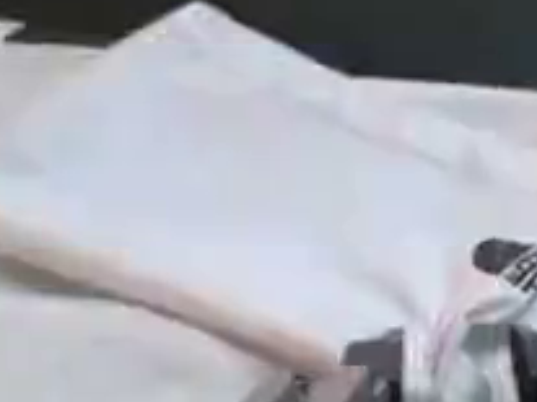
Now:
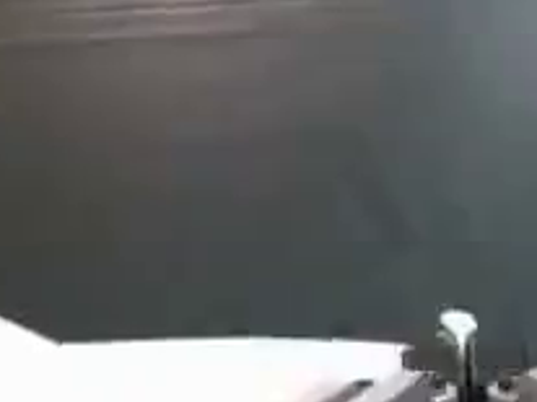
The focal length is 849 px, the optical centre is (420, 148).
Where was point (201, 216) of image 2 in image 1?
[428, 5]
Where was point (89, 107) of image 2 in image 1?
out of view
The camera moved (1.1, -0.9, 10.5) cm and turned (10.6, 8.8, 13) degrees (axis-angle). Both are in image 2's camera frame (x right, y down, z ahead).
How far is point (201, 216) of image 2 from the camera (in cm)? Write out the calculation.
Match in image 1: (428, 5)
Lens distortion: small
With the camera's turn undone = (428, 5) rotated by (-10.6, -8.8, -13) degrees = (284, 178)
Parallax in x = 284 - 201 = 83 px
Pixels from centre = 284 - 420 = -136 px
Depth = (focal length × move right - pixels from centre × move ahead) / parallax = (849 × 1.1 - (-136) × 10.5) / 83 = (933.9 - (-1428)) / 83 = 2361.9 / 83 = 28.5 cm
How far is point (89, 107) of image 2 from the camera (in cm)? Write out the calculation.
Match in image 1: out of view, so can't triangulate
Depth ≈ 34.1 cm
